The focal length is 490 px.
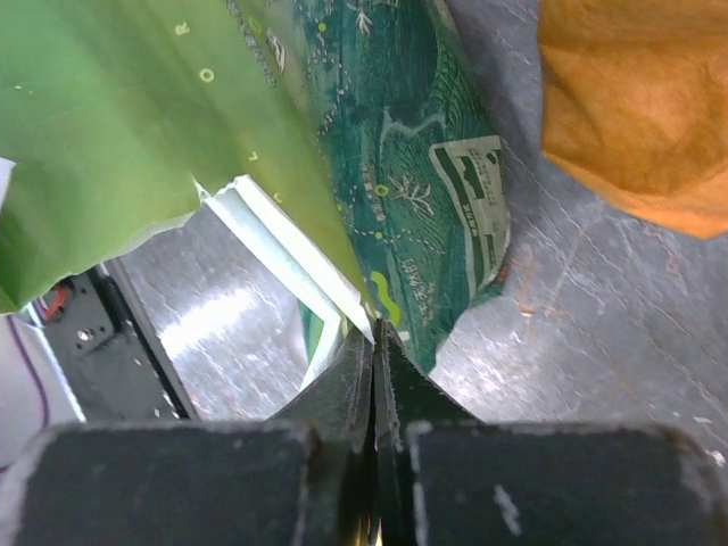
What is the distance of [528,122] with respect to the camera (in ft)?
0.940

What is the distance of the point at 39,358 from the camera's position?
20.31 inches

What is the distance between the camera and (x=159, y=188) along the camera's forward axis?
98 millimetres

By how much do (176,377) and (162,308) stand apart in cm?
6.4

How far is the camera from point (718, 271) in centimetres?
25.7

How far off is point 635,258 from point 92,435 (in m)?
0.296

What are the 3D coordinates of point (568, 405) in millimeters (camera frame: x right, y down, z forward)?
(128, 83, 301)

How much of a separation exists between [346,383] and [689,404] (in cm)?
26.5

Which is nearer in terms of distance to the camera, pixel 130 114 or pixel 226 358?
pixel 130 114

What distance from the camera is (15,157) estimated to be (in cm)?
9.2

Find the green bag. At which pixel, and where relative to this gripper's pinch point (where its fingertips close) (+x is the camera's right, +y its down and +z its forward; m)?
(400,170), offset (0.011, -0.058, 0.039)

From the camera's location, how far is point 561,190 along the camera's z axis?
28.4cm

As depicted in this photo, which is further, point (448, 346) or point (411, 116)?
point (448, 346)

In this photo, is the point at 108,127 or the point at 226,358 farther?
the point at 226,358

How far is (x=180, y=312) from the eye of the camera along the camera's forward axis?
0.427 metres

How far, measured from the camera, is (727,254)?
25.4 cm

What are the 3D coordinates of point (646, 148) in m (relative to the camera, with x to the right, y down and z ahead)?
(0.132, -0.058, 0.223)

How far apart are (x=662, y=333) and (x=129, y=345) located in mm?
430
